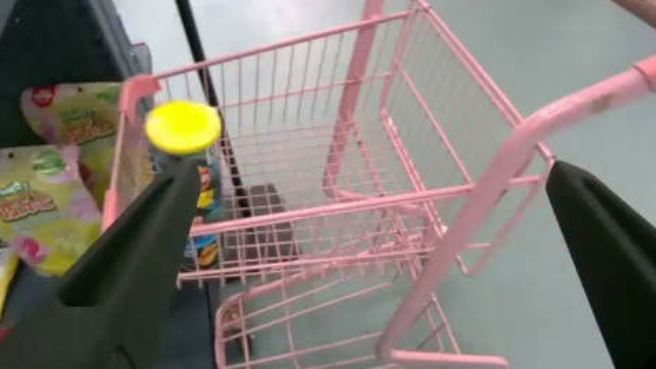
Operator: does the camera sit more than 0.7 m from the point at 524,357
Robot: Yes
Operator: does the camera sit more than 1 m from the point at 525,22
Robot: Yes
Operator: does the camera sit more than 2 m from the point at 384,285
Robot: No
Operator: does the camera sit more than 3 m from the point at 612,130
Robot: No
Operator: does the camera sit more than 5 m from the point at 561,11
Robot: No
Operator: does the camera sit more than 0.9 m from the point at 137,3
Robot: Yes
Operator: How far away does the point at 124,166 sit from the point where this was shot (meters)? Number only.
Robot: 0.56
